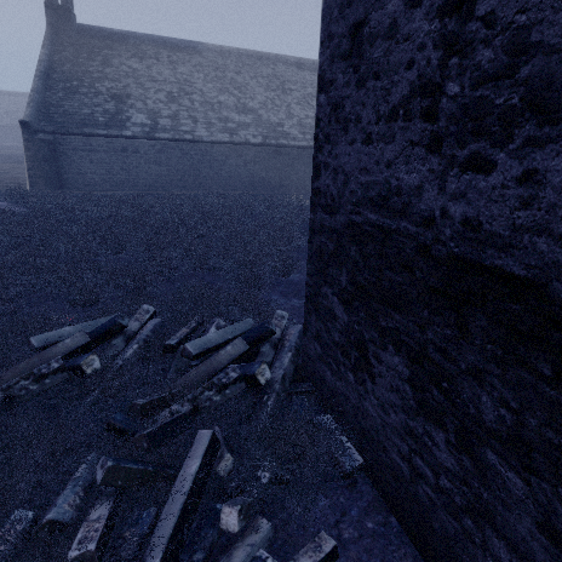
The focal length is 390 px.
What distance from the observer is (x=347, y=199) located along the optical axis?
3595mm

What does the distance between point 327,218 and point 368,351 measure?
1450 millimetres

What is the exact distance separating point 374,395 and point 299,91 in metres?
26.3

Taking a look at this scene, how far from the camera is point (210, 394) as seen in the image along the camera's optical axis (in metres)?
4.12

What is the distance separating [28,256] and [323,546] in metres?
8.28

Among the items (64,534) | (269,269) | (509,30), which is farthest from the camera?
(269,269)

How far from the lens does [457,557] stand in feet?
8.77

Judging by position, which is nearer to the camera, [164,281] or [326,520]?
[326,520]

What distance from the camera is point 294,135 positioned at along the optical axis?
922 inches

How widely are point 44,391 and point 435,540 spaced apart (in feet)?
13.5

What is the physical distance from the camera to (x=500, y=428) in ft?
7.09

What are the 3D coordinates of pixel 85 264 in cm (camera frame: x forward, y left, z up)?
(811, 386, 37)

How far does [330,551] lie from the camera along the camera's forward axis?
3.02 metres

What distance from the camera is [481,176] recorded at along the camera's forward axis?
2041mm

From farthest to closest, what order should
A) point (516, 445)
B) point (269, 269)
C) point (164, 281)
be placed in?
point (269, 269) > point (164, 281) > point (516, 445)

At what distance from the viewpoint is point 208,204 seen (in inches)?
644

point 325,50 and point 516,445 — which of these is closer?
point 516,445

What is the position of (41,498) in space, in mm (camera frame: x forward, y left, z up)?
(3303, 1824, -1659)

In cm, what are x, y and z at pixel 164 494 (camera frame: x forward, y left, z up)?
(319, 87, -162)

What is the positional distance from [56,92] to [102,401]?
2195cm

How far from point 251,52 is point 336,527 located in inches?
1159

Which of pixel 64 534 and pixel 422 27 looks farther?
pixel 64 534

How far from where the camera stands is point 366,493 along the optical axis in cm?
362
